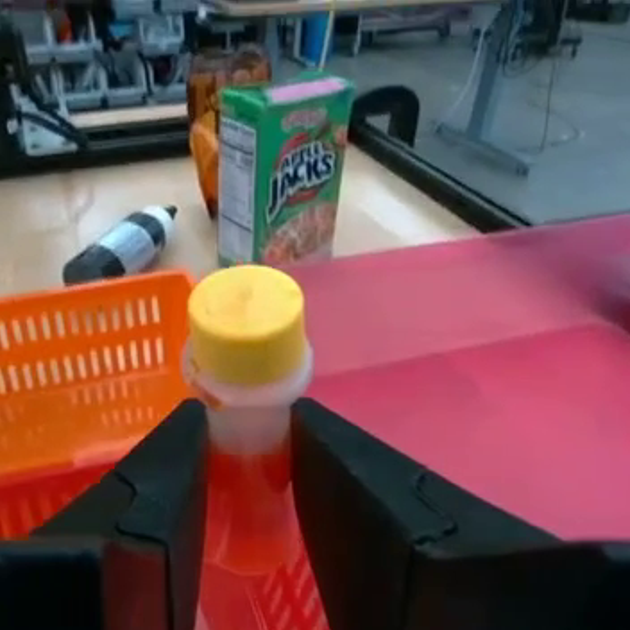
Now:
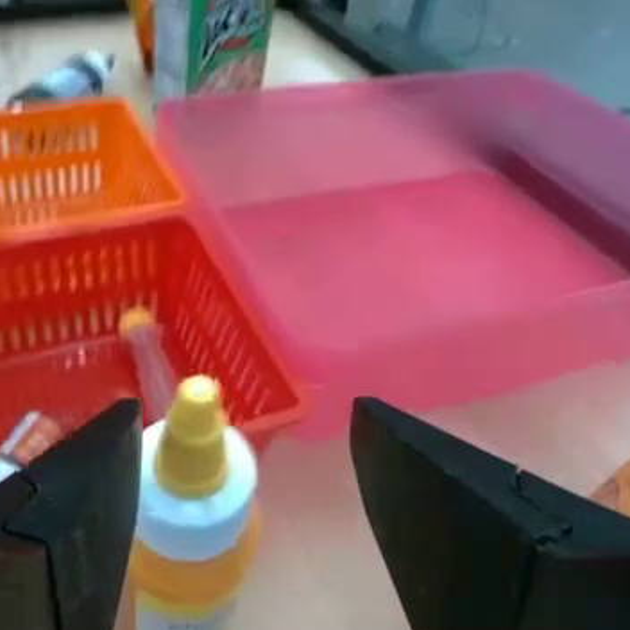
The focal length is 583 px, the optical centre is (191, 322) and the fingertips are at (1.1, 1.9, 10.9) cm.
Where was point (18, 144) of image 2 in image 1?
[75, 320]
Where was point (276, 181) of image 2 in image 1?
[355, 348]
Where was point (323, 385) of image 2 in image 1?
out of view
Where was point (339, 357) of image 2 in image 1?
out of view
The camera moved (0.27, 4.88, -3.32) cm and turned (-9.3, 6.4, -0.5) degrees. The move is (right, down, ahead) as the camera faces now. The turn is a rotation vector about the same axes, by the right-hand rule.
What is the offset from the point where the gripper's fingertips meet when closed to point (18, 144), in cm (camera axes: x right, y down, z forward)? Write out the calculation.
Same point in image 1: (75, 320)
Lens distortion: small
Corrected for the turn = (75, 320) rotated by (9.3, -6.4, 0.5) degrees = (4, 222)
Shift in y = 222 - 144 = 78 px
Pixels from centre = 222 - 322 = -100 px
Depth = (focal length * move down - pixels from centre * move ahead) / shift = (583 * 4.88 - (-100) * (-3.32)) / 78 = (2845.04 - 332) / 78 = 2513.04 / 78 = 32.2 cm
Right of the camera = (x - centre x) * depth / focal length = (18 - 191) * 32.2 / 583 = -9.6 cm
Down from the camera = (y - centre y) * depth / focal length = (144 - 322) * 32.2 / 583 = -9.8 cm
From the fingertips = (right, down, depth) - fingertips = (-9.6, -9.8, 32.2) - (1.1, 1.9, 10.9) = (-10.7, -11.7, 21.3) cm
Between the fingers? no
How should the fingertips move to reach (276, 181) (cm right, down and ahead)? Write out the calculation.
Same point in image 1: (355, 348)
Lens distortion: small
Corrected for the turn = (355, 348) rotated by (9.3, -6.4, 0.5) degrees = (287, 255)
Shift in y = 255 - 181 = 74 px
Pixels from centre = 255 - 322 = -67 px
Depth = (focal length * move down - pixels from centre * move ahead) / shift = (583 * 4.88 - (-67) * (-3.32)) / 74 = (2845.04 - 222.44) / 74 = 2622.6 / 74 = 35.4 cm
Right of the camera = (x - centre x) * depth / focal length = (276 - 191) * 35.4 / 583 = 5.2 cm
Down from the camera = (y - centre y) * depth / focal length = (181 - 322) * 35.4 / 583 = -8.6 cm
From the fingertips = (right, down, depth) - fingertips = (5.2, -8.6, 35.4) - (1.1, 1.9, 10.9) = (4.1, -10.5, 24.5) cm
Between the fingers? no
